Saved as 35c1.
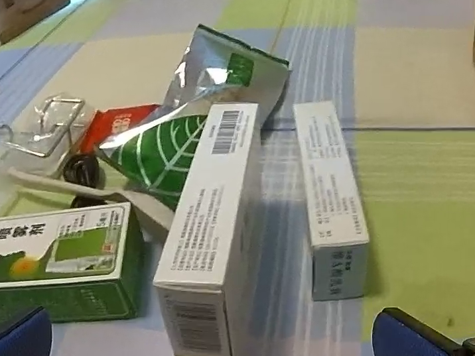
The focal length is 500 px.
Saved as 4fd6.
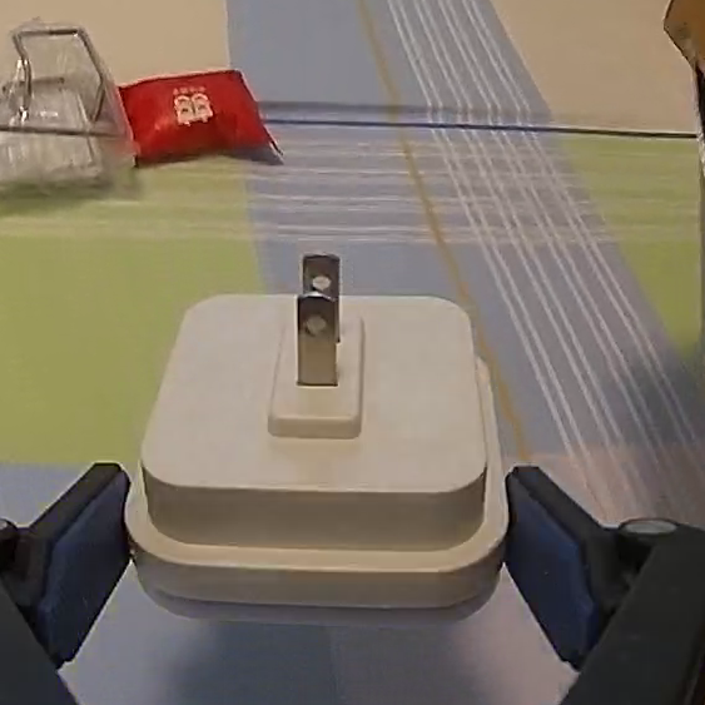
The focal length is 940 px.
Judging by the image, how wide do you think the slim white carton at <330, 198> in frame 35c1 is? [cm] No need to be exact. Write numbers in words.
Three centimetres.

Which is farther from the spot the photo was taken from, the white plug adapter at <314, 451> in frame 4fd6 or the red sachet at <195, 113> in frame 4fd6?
The red sachet.

